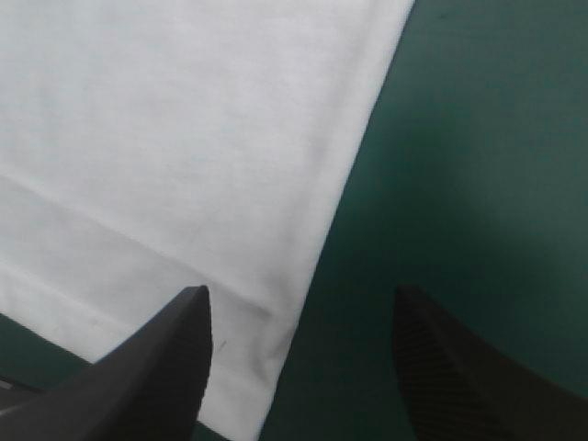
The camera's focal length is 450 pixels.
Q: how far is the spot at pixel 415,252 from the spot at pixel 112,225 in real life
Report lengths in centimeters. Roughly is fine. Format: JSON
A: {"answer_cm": 11}
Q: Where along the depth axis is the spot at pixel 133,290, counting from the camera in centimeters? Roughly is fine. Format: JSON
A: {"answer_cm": 18}
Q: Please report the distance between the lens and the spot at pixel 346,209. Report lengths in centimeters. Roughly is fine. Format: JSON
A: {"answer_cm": 15}
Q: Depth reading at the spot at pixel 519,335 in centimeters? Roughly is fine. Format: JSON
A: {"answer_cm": 14}
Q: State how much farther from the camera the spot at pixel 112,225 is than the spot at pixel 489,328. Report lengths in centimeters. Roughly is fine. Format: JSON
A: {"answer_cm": 3}
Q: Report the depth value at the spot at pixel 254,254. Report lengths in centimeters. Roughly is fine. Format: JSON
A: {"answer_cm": 16}
